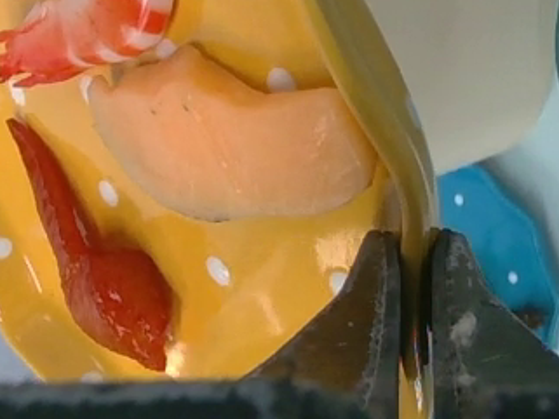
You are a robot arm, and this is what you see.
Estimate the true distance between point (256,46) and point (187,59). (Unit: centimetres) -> Somewhere around 1.8 centimetres.
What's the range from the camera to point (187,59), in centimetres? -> Estimated at 16.1 centimetres.
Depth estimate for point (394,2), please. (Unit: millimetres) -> It's roughly 297 millimetres from the lens.
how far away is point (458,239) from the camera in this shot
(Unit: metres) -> Roughly 0.131 metres from the viewpoint.
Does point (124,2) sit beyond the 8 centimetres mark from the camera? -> yep
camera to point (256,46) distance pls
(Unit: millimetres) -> It's 150 millimetres away.
